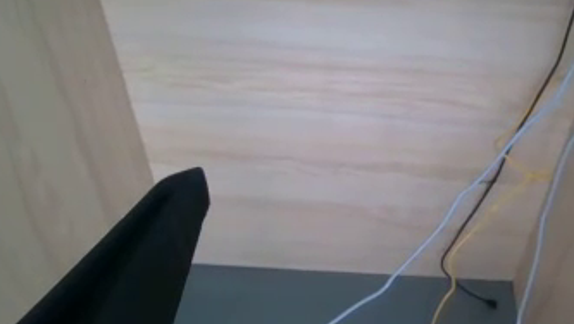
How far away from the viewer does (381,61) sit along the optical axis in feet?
3.022

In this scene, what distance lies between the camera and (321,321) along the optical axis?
3.846 ft

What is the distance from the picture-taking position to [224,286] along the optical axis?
124.9 centimetres

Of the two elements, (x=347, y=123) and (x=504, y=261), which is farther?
(x=504, y=261)

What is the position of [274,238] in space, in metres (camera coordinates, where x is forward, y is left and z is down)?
(1.218, 0.021, 0.161)

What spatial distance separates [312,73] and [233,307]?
0.532 m

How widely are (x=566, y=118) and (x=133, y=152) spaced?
726 millimetres

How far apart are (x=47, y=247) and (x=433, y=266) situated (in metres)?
0.730

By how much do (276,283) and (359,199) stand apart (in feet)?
0.910

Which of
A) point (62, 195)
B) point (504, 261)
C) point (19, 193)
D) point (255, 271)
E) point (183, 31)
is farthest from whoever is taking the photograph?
point (255, 271)

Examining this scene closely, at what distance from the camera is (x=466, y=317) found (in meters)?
1.143

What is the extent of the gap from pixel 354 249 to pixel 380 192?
17.0 centimetres

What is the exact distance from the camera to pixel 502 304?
1.152m

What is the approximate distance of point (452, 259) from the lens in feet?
3.855

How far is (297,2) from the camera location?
2.899 feet

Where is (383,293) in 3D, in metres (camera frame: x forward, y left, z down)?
(1.198, -0.202, 0.279)

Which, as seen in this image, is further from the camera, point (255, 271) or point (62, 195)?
point (255, 271)

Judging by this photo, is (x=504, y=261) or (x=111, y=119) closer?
(x=111, y=119)

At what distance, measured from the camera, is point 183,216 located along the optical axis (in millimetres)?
124

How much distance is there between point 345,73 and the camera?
946 millimetres

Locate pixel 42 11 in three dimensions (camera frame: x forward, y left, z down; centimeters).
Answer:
(79.9, 29.1, -18.0)

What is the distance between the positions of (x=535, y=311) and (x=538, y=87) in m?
0.434

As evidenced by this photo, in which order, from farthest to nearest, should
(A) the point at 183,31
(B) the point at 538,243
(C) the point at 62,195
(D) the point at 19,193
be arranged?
(B) the point at 538,243 > (A) the point at 183,31 > (C) the point at 62,195 > (D) the point at 19,193
